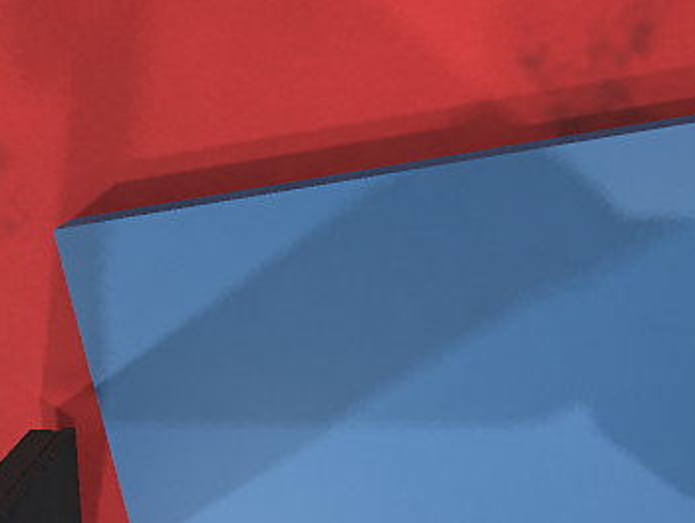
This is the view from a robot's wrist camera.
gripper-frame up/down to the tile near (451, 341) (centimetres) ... up 3
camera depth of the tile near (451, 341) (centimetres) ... 10
